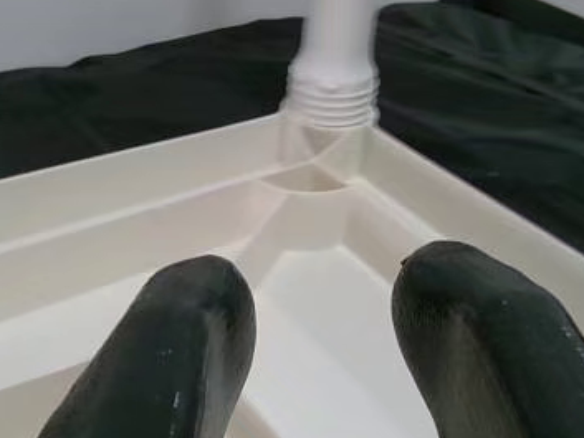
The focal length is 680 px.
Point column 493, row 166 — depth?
447 mm

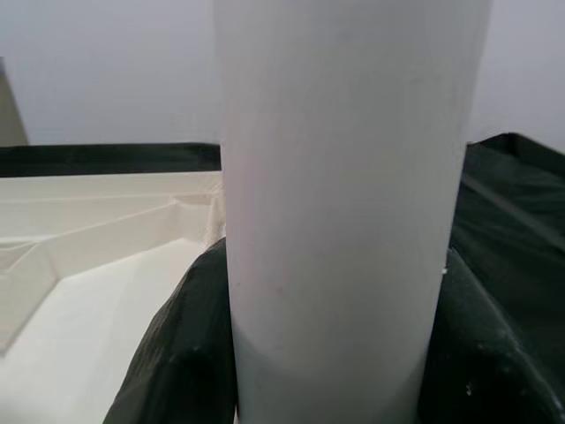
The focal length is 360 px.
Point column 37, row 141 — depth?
473 mm

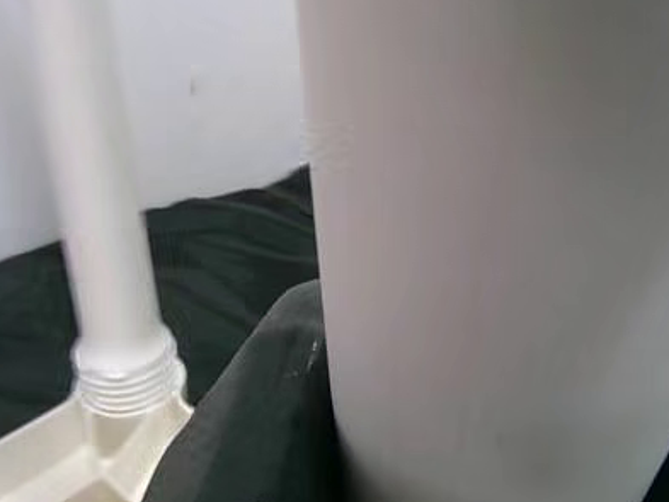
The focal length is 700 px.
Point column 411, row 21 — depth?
48 mm

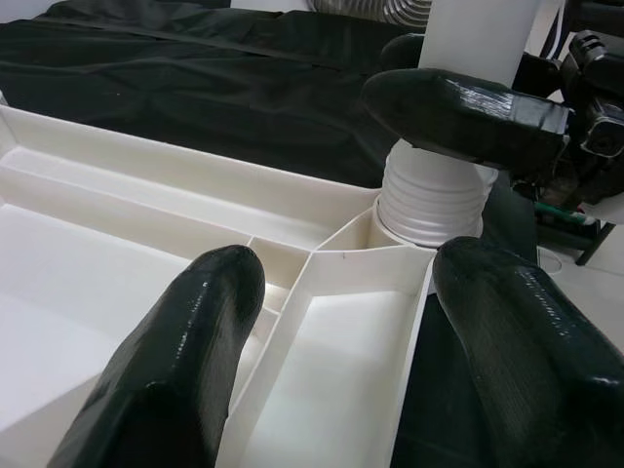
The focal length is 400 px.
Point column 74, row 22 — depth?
521 mm

